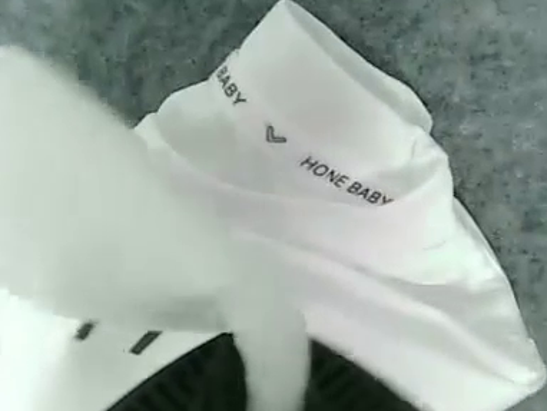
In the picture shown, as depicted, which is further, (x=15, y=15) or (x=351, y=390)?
(x=15, y=15)

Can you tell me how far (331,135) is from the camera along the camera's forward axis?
17.2cm

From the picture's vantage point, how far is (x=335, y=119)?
170 millimetres

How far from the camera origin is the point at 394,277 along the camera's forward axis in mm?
168

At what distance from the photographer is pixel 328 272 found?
0.548 feet

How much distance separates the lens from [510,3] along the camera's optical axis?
7.23 inches

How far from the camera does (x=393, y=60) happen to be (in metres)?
0.19

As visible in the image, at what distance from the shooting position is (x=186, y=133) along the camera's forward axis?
0.553 feet

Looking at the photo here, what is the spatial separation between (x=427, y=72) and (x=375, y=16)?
0.071ft

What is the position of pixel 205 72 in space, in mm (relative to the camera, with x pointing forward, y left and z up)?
(191, 20, 39)

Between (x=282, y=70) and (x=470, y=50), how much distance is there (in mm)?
57

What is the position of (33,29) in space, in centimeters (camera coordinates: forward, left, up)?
(19.3, 7.0, 5.1)

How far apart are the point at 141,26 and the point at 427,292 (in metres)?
0.11

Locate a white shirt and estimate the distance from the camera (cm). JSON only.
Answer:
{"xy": [371, 257], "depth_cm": 16.7}

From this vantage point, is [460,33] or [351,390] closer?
[351,390]

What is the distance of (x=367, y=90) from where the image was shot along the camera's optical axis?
16.8 centimetres

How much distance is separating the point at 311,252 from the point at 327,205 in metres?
0.01

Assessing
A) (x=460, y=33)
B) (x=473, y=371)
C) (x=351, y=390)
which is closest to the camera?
(x=351, y=390)
